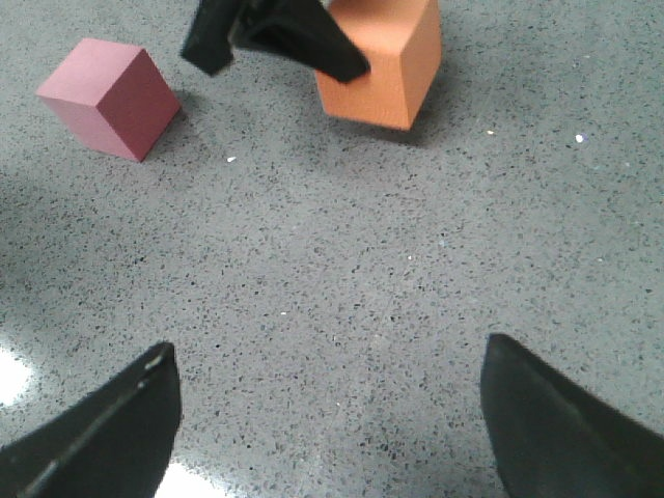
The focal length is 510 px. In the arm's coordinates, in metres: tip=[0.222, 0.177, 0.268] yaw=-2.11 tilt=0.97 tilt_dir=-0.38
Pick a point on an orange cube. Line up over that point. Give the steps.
Orange cube: at (395, 33)
Where the gripper would land: (418, 483)
Offset right in the picture ≈ 0.022 m, ignoring height (the point only appears left of the landing spot because of the viewpoint)
Offset up in the picture ≈ 0.205 m
Picture right, in the arm's axes = (cos(yaw), sin(yaw)) = (cos(-2.11), sin(-2.11)) = (-0.513, -0.858)
Picture up, in the arm's axes = (-sin(yaw), cos(yaw)) = (0.858, -0.513)
Move = offset right × picture right + offset up × picture up = 0.022 × (-0.513, -0.858) + 0.205 × (0.858, -0.513) = (0.165, -0.124) m
Target = tip + move = (0.222, 0.177) + (0.165, -0.124) = (0.387, 0.053) m
Distance to move = √(0.165² + (-0.124)²) = 0.206 m
Lined up already (within 0.02 m)? 0.206 ≥ 0.02, so no
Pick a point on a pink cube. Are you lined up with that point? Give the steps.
Pink cube: at (107, 90)
Where the gripper would land: (418, 483)
Offset right in the picture ≈ -0.172 m
Offset up in the picture ≈ 0.237 m
Picture right, in the arm's axes = (cos(yaw), sin(yaw)) = (cos(-2.11), sin(-2.11)) = (-0.513, -0.858)
Picture up, in the arm's axes = (-sin(yaw), cos(yaw)) = (0.858, -0.513)
Move = offset right × picture right + offset up × picture up = -0.172 × (-0.513, -0.858) + 0.237 × (0.858, -0.513) = (0.292, 0.026) m
Target = tip + move = (0.222, 0.177) + (0.292, 0.026) = (0.514, 0.203) m
Distance to move = √(0.292² + 0.026²) = 0.293 m
Lined up (within 0.02 m)? 0.293 ≥ 0.02, so no
